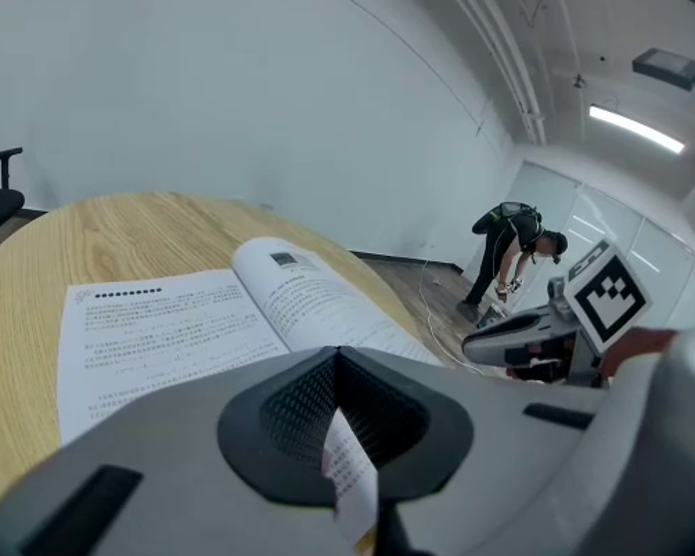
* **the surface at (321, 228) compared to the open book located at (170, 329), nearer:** The open book located at (170, 329).
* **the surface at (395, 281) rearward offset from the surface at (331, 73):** 120 centimeters.
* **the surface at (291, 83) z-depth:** 102 centimeters.
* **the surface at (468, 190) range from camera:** 274 centimeters.
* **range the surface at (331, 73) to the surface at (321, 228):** 130 centimeters.
